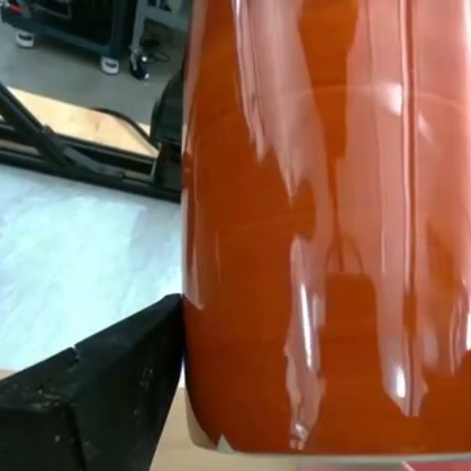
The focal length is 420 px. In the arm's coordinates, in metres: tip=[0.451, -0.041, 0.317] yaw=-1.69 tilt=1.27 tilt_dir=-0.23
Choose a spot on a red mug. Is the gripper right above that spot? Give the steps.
Red mug: pixel (349, 224)
Where the gripper would land: (338, 308)
Error right in the picture ≈ -0.014 m, after correcting for the viewing angle (in raw pixels, the point is right of the landing spot)
Error up in the picture ≈ -0.015 m, after correcting for the viewing angle (in raw pixels, the point is above the landing spot)
Picture right, in the arm's axes = (cos(yaw), sin(yaw)) = (cos(-1.69), sin(-1.69)) = (-0.119, -0.993)
Picture up, in the arm's axes = (-sin(yaw), cos(yaw)) = (0.993, -0.119)
Move = error right × picture right + error up × picture up = -0.014 × (-0.119, -0.993) + (-0.015) × (0.993, -0.119) = (-0.013, 0.016) m
Target = tip + move = (0.451, -0.041) + (-0.013, 0.016) = (0.438, -0.025) m
Distance to move = √((-0.013)² + 0.016²) = 0.021 m
Lined up (within 0.02 m)? 0.021 ≥ 0.02, so no
